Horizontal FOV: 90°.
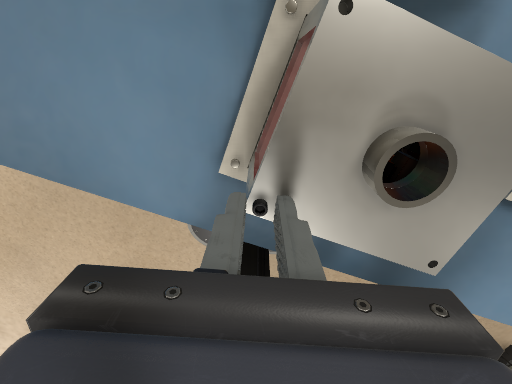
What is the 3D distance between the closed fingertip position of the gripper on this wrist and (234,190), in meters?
0.113

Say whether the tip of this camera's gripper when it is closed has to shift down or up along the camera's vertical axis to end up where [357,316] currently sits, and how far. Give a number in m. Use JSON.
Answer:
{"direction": "down", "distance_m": 0.022}

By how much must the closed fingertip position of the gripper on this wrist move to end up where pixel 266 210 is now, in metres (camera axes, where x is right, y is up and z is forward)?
(0.004, -0.002, -0.003)

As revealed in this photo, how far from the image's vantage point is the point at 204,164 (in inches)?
10.27

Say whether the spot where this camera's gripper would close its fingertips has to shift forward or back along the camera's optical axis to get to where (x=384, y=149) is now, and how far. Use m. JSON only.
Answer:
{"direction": "back", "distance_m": 0.030}

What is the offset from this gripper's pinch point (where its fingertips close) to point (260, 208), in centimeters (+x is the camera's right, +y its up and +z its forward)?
(0.0, -0.1, 0.0)

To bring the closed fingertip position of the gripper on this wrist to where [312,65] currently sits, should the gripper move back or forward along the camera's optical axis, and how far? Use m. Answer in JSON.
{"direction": "back", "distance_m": 0.032}

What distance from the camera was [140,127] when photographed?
0.246 metres

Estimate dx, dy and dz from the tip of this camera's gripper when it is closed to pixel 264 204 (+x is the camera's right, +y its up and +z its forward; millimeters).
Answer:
(2, 2, -5)

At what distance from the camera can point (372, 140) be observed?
147 millimetres

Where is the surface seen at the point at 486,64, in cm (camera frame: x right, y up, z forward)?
(11.7, 6.5, 13.0)

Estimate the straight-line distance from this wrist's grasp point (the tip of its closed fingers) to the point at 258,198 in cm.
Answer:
0.6

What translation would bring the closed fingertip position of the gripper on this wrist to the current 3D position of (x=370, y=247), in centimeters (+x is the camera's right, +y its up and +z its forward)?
(7.7, -2.9, 1.5)

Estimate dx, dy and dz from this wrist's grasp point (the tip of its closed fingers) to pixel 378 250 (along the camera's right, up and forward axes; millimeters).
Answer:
(83, -31, 16)

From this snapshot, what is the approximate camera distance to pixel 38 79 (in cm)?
22.9

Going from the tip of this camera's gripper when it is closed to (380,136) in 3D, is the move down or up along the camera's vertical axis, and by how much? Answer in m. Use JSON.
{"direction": "up", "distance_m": 0.041}

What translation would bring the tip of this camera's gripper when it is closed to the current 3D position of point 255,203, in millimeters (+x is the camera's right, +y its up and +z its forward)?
(-3, 3, -4)
